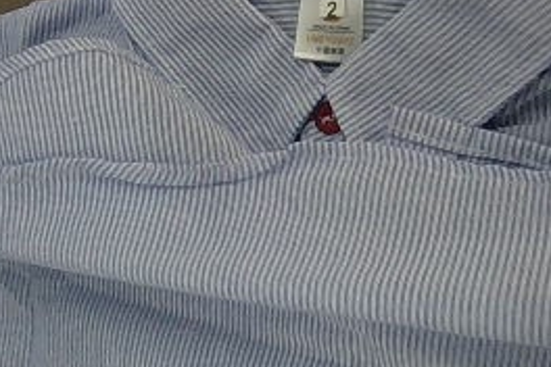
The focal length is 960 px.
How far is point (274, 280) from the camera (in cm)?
33.1
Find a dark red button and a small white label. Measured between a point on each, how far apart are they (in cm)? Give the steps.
Dark red button: at (324, 117), depth: about 34.5 cm
Small white label: at (328, 30), depth: about 34.3 cm
Gap in the image plane: about 3.1 cm
Depth gap = 34.5 - 34.3 = 0.2 cm
Distance = sqrt(gap in the image plane^2 + depth gap^2) = sqrt(3.1^2 + 0.2^2) = 3.1 cm
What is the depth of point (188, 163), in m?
0.35
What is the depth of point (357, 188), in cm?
32.2
